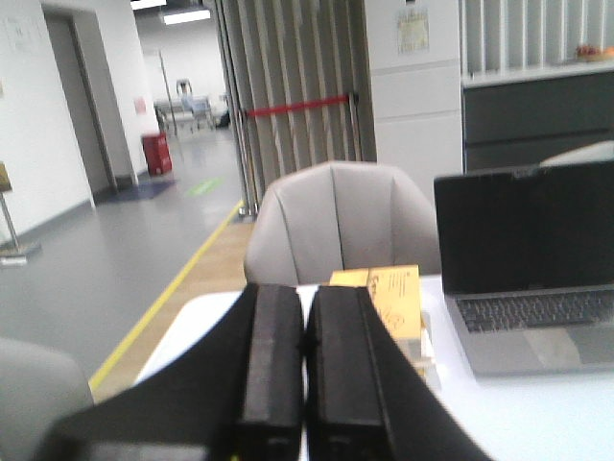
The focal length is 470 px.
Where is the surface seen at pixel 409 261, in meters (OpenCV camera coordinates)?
(0.241, 0.124, 1.118)

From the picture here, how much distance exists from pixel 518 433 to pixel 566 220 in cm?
38.0

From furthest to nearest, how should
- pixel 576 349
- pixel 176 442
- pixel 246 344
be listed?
pixel 576 349 → pixel 246 344 → pixel 176 442

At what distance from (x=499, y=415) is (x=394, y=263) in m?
0.626

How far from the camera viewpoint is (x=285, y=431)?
0.072 m

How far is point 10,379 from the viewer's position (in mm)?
684

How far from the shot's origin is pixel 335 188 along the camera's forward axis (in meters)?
1.199

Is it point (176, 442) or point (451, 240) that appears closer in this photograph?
point (176, 442)

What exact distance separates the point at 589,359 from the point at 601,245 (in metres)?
0.235

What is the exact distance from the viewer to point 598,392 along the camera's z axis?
558 mm

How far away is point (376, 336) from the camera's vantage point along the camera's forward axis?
94 millimetres

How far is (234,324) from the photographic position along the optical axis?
3.79 inches

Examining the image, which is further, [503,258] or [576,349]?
[503,258]

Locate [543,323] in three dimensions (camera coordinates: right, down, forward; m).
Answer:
(0.341, 0.164, 0.686)

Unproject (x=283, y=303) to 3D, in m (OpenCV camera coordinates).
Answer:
(-0.006, 0.021, 0.107)

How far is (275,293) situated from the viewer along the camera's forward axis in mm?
110

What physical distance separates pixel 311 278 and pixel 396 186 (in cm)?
30.8

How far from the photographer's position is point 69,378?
74.9 cm

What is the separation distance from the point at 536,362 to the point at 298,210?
66.9cm

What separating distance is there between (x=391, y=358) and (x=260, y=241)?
1.022 meters

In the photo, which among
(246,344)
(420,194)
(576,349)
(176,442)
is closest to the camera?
(176,442)

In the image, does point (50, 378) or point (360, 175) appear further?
point (360, 175)

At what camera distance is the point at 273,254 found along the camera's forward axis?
1.111m
